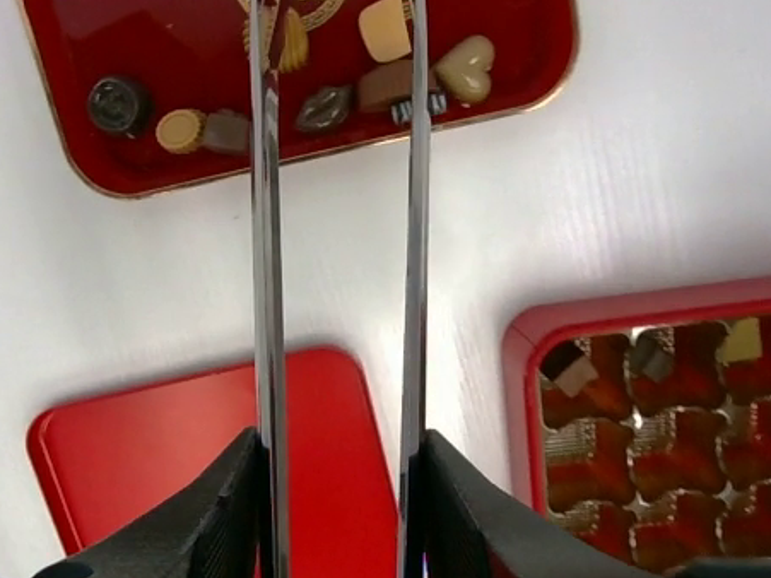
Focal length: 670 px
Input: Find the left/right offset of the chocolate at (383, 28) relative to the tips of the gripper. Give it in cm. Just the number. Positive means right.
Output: 1.8
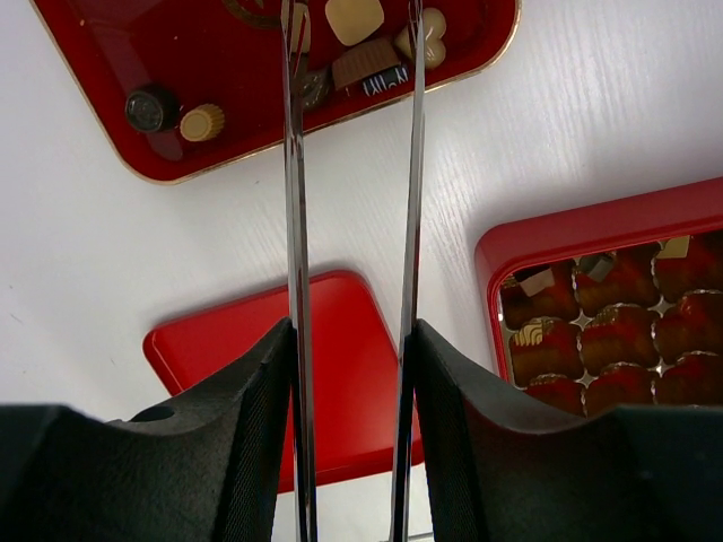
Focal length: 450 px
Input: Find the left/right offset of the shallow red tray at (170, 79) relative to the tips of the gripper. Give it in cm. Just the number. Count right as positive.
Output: -10.9
